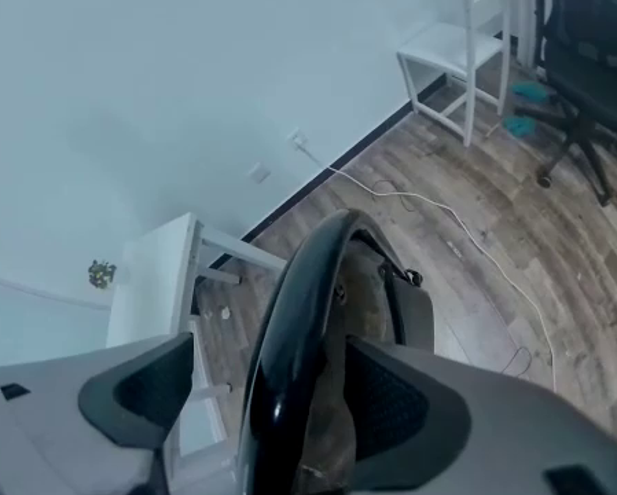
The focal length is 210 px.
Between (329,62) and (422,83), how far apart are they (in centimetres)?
68.5

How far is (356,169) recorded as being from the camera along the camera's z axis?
121.3 centimetres

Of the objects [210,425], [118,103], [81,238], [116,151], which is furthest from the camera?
[210,425]

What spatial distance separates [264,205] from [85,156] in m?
0.96

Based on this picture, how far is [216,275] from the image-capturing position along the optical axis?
3.932 feet

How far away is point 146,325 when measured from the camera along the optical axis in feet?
1.52

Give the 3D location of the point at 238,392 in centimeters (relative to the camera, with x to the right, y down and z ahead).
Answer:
(-40.1, 92.3, 111.2)

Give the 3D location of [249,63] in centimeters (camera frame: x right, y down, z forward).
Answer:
(-19.1, -69.4, 59.6)

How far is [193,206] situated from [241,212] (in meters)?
0.29

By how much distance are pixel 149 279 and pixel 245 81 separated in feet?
2.67

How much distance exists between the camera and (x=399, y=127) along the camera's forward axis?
1.16 meters

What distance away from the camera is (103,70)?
1.106 ft

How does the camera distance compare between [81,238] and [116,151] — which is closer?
[116,151]

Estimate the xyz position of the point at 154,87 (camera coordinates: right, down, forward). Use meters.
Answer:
(-0.519, -0.575, 0.484)

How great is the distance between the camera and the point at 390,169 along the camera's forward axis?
3.666ft

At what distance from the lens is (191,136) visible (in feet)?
2.31

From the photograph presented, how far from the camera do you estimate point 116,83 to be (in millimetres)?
393

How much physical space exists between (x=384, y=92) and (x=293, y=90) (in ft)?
1.79

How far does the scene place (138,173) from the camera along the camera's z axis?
0.68 metres

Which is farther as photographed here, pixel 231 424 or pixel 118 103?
pixel 231 424

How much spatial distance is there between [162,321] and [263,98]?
0.89 metres

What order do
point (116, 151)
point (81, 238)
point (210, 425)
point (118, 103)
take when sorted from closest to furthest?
point (118, 103) → point (116, 151) → point (81, 238) → point (210, 425)

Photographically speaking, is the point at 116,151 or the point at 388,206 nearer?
the point at 116,151
